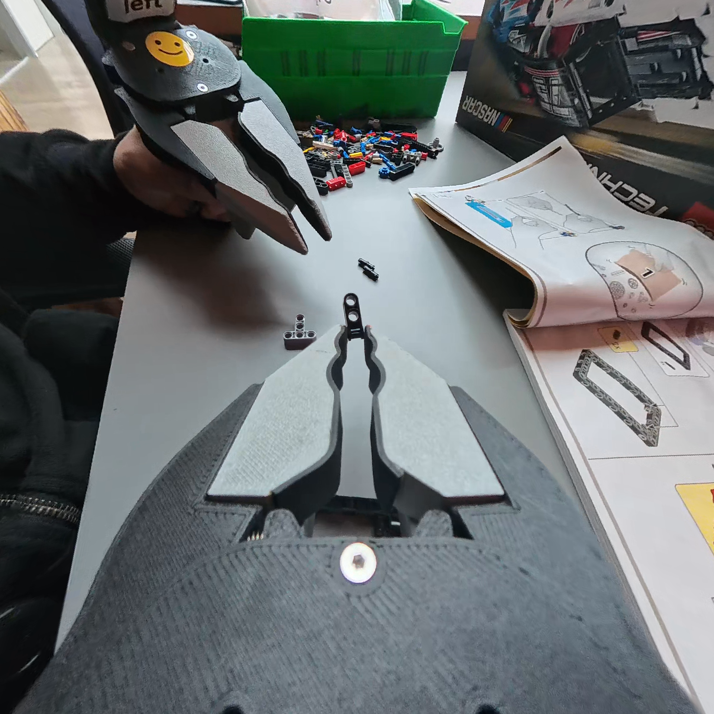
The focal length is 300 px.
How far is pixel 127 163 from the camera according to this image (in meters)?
0.225

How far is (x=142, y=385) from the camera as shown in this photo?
192 mm

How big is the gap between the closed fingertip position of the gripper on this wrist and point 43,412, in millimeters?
183

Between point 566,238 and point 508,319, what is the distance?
0.092m

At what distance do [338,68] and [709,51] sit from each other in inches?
14.53

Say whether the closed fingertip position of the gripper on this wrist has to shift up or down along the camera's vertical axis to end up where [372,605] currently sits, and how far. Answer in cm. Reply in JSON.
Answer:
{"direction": "down", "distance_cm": 5.1}

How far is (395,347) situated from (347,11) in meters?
0.570

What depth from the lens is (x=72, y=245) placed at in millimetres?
265

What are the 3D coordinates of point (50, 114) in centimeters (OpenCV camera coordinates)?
(-215.8, -171.0, 211.1)

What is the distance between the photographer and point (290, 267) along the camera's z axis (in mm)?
262

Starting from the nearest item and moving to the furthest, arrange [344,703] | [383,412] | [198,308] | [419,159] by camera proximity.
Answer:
[344,703] < [383,412] < [198,308] < [419,159]

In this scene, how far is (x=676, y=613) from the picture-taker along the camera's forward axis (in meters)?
0.135

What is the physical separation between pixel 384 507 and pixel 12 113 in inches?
42.57

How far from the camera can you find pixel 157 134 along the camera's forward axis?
6.76 inches

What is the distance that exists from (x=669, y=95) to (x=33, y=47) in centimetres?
496.2

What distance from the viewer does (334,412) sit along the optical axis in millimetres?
85

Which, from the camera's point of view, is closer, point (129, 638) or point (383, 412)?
point (129, 638)

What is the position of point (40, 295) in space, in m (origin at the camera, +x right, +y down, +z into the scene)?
(-0.283, -0.055, 0.268)

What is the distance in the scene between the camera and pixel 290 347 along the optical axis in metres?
0.213

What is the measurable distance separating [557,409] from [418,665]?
19.2cm

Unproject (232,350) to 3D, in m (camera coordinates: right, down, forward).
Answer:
(-0.087, -0.004, 0.210)

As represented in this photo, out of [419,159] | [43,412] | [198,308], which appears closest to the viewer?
[43,412]

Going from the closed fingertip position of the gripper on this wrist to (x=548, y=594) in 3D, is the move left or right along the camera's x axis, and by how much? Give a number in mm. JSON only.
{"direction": "right", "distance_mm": 30}

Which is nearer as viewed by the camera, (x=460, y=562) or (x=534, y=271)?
(x=460, y=562)

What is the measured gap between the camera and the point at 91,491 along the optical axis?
0.513ft

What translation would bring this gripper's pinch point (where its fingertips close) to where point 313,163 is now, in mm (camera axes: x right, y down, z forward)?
(-51, -217, 205)

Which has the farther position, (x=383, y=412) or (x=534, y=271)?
(x=534, y=271)
